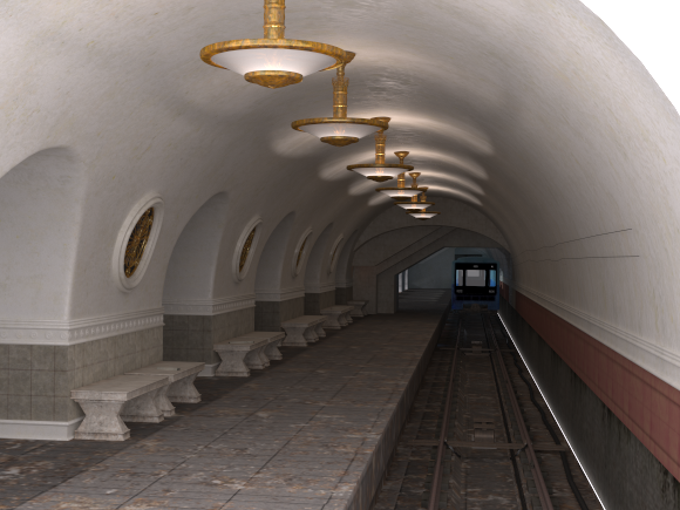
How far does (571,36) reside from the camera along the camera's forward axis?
649 cm

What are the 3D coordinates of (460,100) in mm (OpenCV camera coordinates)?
(1403, -1809, 12209)

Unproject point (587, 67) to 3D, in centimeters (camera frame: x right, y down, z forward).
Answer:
(161, -122, 679)

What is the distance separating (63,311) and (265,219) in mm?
8544

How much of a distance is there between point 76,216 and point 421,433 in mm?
8962

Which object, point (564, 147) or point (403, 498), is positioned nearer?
point (564, 147)

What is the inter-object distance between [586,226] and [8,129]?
21.7 ft

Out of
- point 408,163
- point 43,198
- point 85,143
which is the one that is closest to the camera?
point 85,143

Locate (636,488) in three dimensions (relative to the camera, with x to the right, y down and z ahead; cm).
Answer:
(288, 227, 1020)

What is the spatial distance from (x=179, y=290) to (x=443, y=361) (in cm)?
1490

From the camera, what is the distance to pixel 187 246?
1646 centimetres

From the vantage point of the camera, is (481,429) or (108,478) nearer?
(108,478)

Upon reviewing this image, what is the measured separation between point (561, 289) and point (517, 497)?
16.2 feet

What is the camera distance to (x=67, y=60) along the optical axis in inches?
309

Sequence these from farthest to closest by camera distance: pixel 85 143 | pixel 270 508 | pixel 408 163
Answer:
pixel 408 163 > pixel 85 143 > pixel 270 508

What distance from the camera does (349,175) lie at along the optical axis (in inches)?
875

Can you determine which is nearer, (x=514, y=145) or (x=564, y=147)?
(x=564, y=147)

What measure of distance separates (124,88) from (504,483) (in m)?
8.01

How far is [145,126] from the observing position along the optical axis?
34.1ft

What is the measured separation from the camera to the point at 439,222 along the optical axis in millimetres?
34578

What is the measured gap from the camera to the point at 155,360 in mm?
13545

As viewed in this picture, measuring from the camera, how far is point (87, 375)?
11115 mm

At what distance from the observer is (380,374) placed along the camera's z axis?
676 inches
